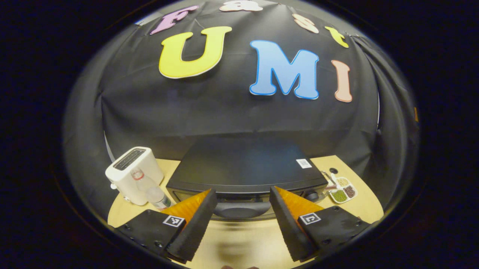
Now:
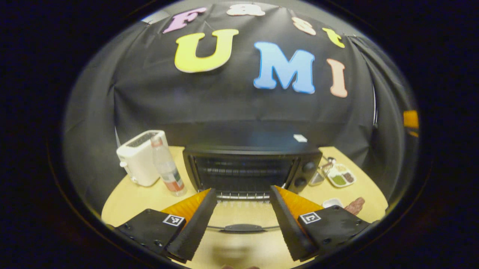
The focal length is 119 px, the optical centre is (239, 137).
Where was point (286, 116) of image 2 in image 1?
[287, 126]
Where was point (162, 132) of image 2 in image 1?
[149, 149]
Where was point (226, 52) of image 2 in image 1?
[217, 53]
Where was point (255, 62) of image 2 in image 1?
[251, 64]
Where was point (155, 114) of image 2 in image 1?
[143, 126]
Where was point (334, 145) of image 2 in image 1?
[336, 153]
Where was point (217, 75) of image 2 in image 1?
[208, 81]
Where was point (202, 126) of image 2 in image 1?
[193, 139]
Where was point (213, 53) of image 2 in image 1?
[202, 55]
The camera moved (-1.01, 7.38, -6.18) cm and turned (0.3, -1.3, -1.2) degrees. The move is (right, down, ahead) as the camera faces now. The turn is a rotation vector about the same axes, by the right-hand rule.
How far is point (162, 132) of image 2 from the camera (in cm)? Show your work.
Same point in image 1: (149, 149)
Lens distortion: too large to triangulate
Depth by eye ≈ 45.1 cm
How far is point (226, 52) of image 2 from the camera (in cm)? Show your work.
Same point in image 1: (217, 53)
Lens distortion: too large to triangulate
Depth by eye ≈ 43.1 cm
